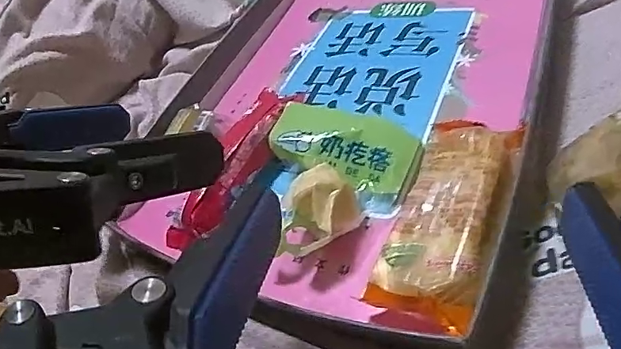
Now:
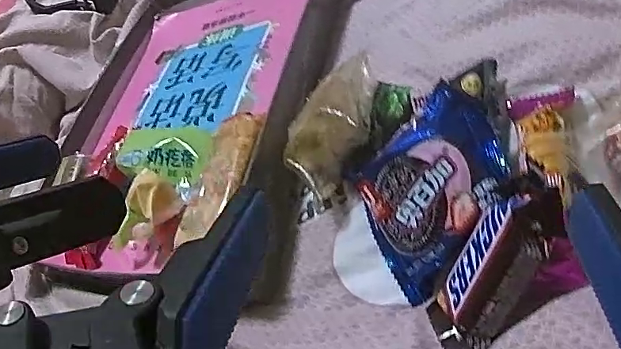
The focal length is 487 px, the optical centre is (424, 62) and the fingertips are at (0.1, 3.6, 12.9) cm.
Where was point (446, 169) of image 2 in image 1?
out of view
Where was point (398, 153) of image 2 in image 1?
out of view
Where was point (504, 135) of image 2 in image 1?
out of view
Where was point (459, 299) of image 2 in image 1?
out of view
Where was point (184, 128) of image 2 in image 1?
[362, 114]
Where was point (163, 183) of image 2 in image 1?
[345, 187]
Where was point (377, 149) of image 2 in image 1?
out of view
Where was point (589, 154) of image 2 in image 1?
out of view
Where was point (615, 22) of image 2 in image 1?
out of view
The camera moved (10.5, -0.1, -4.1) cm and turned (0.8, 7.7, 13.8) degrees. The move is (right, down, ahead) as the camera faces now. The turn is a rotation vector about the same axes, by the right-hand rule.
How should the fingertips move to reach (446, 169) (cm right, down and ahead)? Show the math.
Same point in image 1: out of view, so can't triangulate
Depth by eye ≈ 19.0 cm
Right of the camera = (x − centre x) × depth / focal length = (446 − 424) × 19.0 / 487 = 0.9 cm
Down from the camera = (y − centre y) × depth / focal length = (169 − 62) × 19.0 / 487 = 4.2 cm
From the fingertips = (right, down, depth) − fingertips = (0.9, 4.2, 19.0) − (0.1, 3.6, 12.9) = (0.8, 0.6, 6.1) cm
Between the fingers? no
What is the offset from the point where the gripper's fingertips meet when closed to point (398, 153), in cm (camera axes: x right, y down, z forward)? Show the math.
Same point in image 1: out of view, so can't triangulate
Depth by eye ≈ 20.1 cm
Right of the camera = (x − centre x) × depth / focal length = (398 − 424) × 20.1 / 487 = -1.1 cm
Down from the camera = (y − centre y) × depth / focal length = (153 − 62) × 20.1 / 487 = 3.8 cm
From the fingertips = (right, down, depth) − fingertips = (-1.1, 3.8, 20.1) − (0.1, 3.6, 12.9) = (-1.2, 0.2, 7.2) cm
Between the fingers? no
